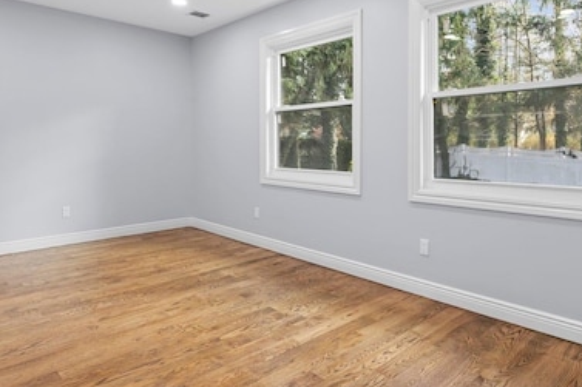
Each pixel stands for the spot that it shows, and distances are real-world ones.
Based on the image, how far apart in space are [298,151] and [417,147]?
5.26 feet

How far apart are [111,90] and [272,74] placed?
1.98m

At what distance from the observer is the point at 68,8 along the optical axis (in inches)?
184

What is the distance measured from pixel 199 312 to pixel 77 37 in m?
3.56

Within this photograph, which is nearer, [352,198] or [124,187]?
[352,198]

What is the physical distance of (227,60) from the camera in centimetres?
518

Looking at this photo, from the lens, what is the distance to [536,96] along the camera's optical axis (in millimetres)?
2689

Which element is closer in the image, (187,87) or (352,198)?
(352,198)

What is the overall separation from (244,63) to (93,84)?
176 cm

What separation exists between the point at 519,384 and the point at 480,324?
679 millimetres

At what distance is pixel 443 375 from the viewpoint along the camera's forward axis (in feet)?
7.36

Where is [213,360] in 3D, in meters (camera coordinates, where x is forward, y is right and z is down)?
(2.46, -0.40, 0.87)

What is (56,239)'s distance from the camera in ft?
16.2

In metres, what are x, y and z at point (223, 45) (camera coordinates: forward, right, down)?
(5.23, -0.82, -1.81)

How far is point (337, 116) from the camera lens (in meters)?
4.10

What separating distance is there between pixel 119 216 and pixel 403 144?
3622mm

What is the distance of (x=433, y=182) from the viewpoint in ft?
10.7

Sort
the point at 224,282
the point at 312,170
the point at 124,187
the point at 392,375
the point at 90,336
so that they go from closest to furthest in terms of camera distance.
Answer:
the point at 392,375
the point at 90,336
the point at 224,282
the point at 312,170
the point at 124,187

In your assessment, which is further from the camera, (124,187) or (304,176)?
(124,187)

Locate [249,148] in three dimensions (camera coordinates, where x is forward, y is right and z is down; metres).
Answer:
(4.98, -0.46, -0.53)

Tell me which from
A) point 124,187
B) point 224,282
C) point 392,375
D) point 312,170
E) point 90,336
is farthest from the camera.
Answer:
point 124,187

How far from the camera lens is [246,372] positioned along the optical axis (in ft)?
7.64

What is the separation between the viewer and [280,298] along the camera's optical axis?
11.0 ft
